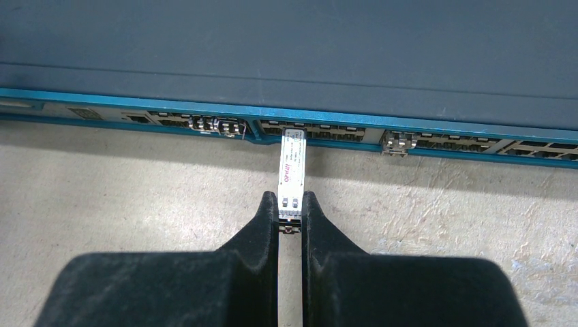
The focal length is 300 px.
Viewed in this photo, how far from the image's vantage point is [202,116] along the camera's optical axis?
0.530ft

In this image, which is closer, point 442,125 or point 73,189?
point 442,125

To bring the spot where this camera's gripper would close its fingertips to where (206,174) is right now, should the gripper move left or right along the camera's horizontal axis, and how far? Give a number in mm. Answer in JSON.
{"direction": "left", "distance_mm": 54}

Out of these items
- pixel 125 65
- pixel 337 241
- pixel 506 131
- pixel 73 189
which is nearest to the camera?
pixel 337 241

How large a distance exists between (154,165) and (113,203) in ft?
0.11

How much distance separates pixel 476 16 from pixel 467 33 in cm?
1.2

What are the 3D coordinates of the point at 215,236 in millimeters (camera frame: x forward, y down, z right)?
(175, 41, -47)

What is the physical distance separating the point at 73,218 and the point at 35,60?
9.7cm

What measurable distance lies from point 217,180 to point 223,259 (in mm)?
155

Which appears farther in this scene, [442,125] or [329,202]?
[329,202]

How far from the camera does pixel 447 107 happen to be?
14.3cm

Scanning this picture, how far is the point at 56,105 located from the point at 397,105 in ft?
0.64

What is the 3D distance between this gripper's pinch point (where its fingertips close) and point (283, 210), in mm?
35

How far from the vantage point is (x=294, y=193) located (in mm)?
143

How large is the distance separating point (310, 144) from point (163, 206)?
9.9 cm

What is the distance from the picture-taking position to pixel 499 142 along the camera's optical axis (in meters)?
0.15

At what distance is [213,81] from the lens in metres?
0.16

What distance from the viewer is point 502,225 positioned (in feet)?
0.54

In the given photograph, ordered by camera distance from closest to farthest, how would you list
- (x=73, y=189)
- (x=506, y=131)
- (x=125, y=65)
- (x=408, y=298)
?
(x=408, y=298), (x=506, y=131), (x=125, y=65), (x=73, y=189)

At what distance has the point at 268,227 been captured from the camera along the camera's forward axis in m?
0.10

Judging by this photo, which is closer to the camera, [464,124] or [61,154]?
[464,124]

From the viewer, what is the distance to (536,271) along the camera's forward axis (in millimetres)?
156

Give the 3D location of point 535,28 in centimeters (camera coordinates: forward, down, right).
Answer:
(15.1, -7.2, 12.4)

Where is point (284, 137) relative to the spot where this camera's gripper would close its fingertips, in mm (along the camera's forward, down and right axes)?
(8, -42, -3)

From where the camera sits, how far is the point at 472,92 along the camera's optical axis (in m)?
0.14

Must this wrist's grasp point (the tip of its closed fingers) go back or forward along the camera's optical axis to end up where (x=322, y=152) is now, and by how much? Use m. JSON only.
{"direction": "forward", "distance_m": 0.037}

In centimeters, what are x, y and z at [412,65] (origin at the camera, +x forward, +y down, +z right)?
(15.1, -5.3, 6.0)
